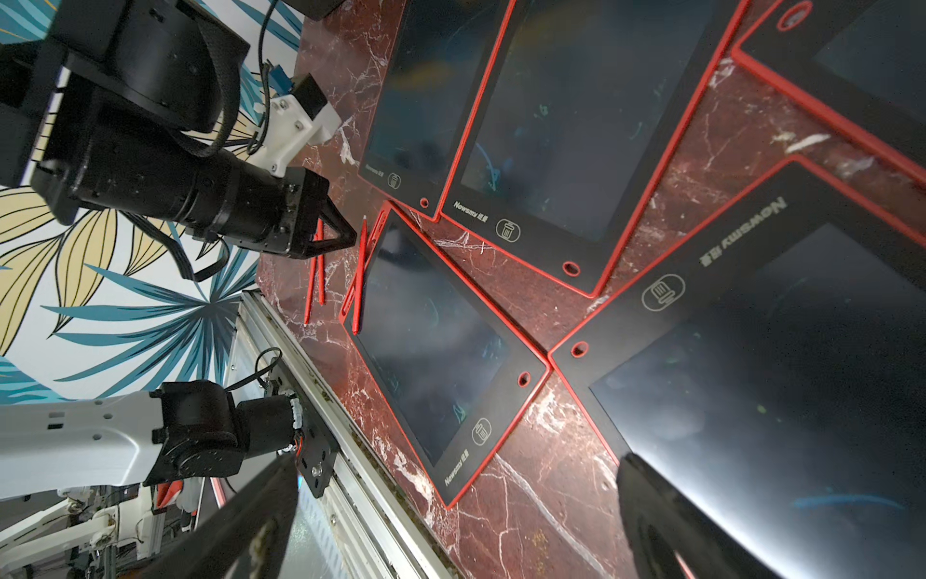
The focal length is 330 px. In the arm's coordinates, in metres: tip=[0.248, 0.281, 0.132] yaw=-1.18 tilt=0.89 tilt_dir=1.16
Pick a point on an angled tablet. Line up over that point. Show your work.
Angled tablet: pixel (747, 370)
Spot straight below the gripper: (593, 404)
Gap right in the picture ~ 0.068 m
Gap up in the picture ~ 0.023 m
Picture right, in the arm's axes = (cos(yaw), sin(yaw)) = (cos(-1.18), sin(-1.18)) = (0.381, -0.925)
Picture up, in the arm's axes = (-sin(yaw), cos(yaw)) = (0.925, 0.381)
Move = gap right * picture right + gap up * picture up = 0.068 * (0.381, -0.925) + 0.023 * (0.925, 0.381) = (0.047, -0.054) m
New position = tip + move = (0.248, 0.281) + (0.047, -0.054) = (0.295, 0.227) m
Length of the move = sqrt(0.047**2 + (-0.054)**2) = 0.072 m
Lined up to begin with (within 0.02 m)? 0.072 >= 0.02, so no
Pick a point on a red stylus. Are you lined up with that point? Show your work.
Red stylus: pixel (361, 258)
Spot straight below the gripper: (593, 404)
Gap right in the picture ~ -0.233 m
Gap up in the picture ~ 0.108 m
Picture right, in the arm's axes = (cos(yaw), sin(yaw)) = (cos(-1.18), sin(-1.18)) = (0.381, -0.925)
Picture up, in the arm's axes = (-sin(yaw), cos(yaw)) = (0.925, 0.381)
Move = gap right * picture right + gap up * picture up = -0.233 * (0.381, -0.925) + 0.108 * (0.925, 0.381) = (0.011, 0.257) m
New position = tip + move = (0.248, 0.281) + (0.011, 0.257) = (0.259, 0.538) m
Length of the move = sqrt(0.011**2 + 0.257**2) = 0.257 m
Lined up (within 0.02 m)? 0.257 >= 0.02, so no
